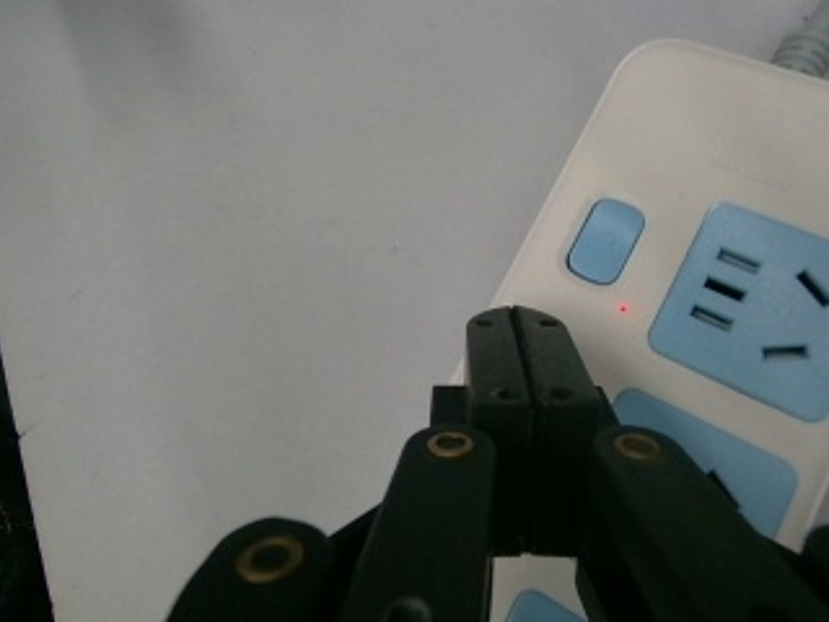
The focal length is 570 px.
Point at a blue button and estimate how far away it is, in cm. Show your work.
Pixel: (604, 239)
Opposite edges: (585, 277), (626, 202)
Size in the image = √((626 - 585)² + (277 - 202)²) = 85 px
Physical size ≈ 1.8 cm
Distance = focal length × physical size / size in the image = 570 × 1.8 / 85 = 12.1 cm
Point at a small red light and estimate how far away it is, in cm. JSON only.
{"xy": [620, 309], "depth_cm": 11.3}
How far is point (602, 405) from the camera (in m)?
0.08
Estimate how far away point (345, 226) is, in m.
0.17
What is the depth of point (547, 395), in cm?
7.4
